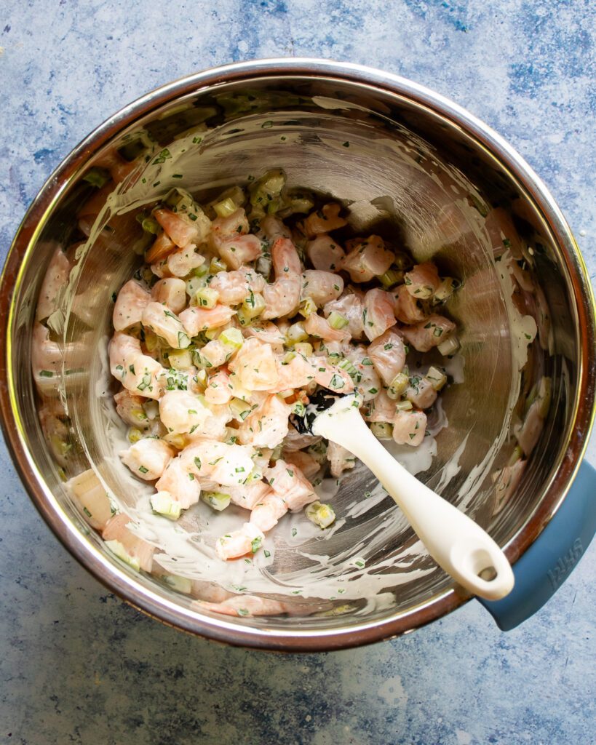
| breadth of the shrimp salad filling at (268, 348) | 15cm |
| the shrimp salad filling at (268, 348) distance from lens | 42cm |
